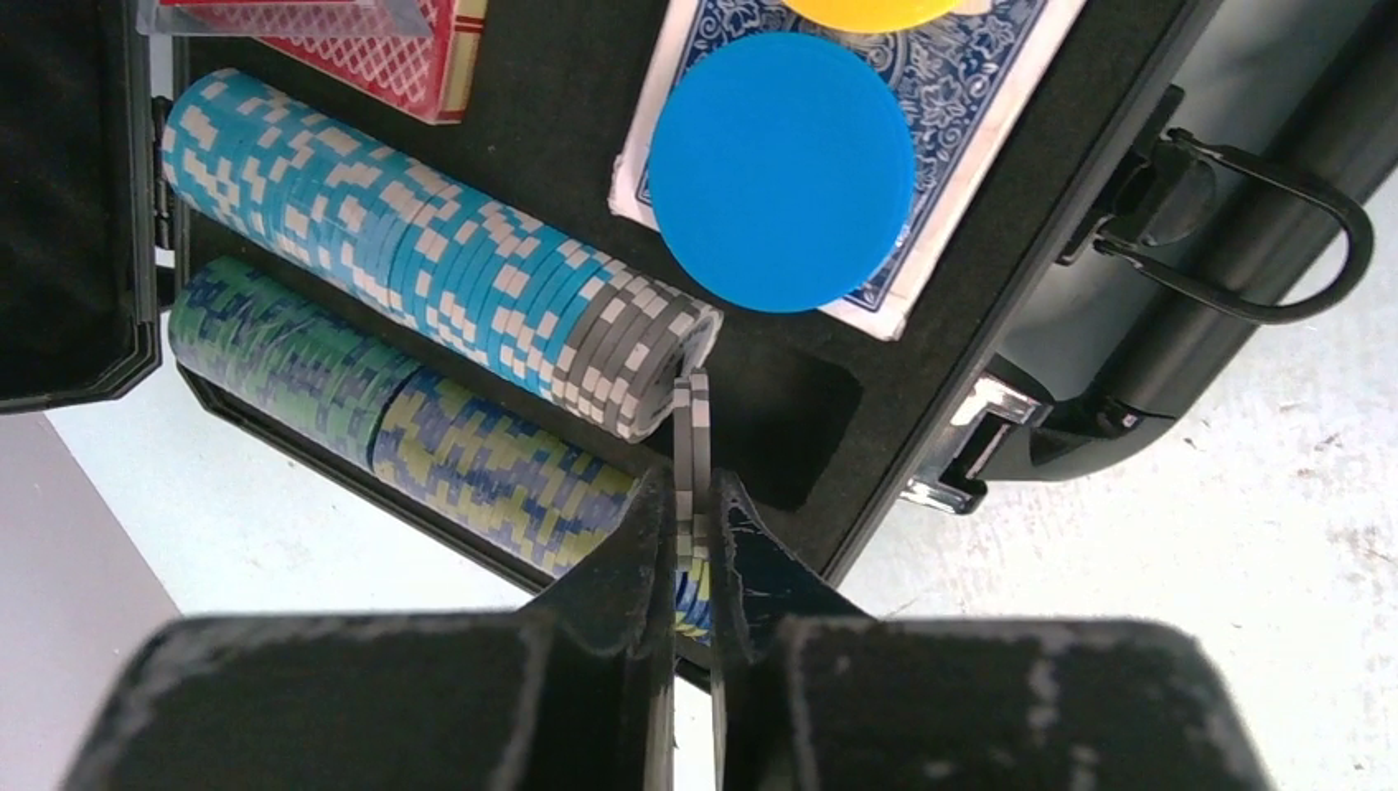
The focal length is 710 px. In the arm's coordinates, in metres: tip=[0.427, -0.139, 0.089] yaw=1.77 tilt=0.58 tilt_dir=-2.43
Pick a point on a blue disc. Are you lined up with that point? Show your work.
Blue disc: at (783, 139)
Going straight down, the gripper lands at: (735, 421)
Error right in the image ≈ 0.015 m
Error up in the image ≈ 0.067 m
Image right, in the arm's axes = (cos(yaw), sin(yaw)) = (cos(1.77), sin(1.77)) = (-0.198, 0.980)
Image up, in the arm's axes = (-sin(yaw), cos(yaw)) = (-0.980, -0.198)
Move = error right × image right + error up × image up = 0.015 × (-0.198, 0.980) + 0.067 × (-0.980, -0.198) = (-0.069, 0.001) m
Goal = tip + move = (0.427, -0.139) + (-0.069, 0.001) = (0.358, -0.138) m
Length of the move = √((-0.069)² + 0.001²) = 0.069 m
Lined up (within 0.02 m)? 0.069 ≥ 0.02, so no
